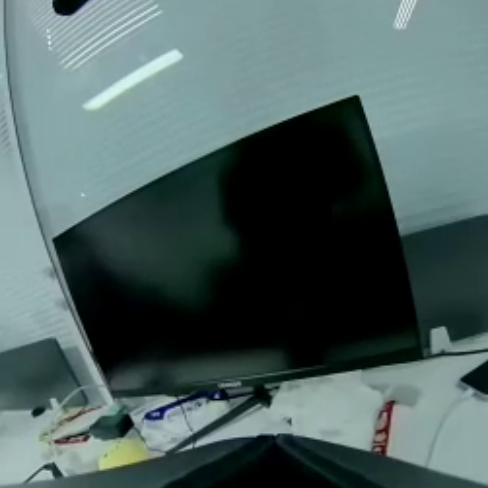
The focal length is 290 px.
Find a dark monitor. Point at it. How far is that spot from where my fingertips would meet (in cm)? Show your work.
Where the fingertips would meet: pixel (258, 427), depth ≈ 10.7 cm
Dark monitor: pixel (253, 267), depth ≈ 41.9 cm
Ahead = object depth − fingertip depth = 41.9 − 10.7 = 31.2 cm
Right of the fingertips ≈ -2.6 cm
Down from the fingertips ≈ -8.5 cm
Total distance = √(ahead² + right² + down²) = √(31.2² + (-2.6)² + (-8.5)²) = 32.4 cm
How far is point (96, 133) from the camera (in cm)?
58.9
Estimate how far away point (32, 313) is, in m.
0.765
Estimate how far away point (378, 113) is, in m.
0.492
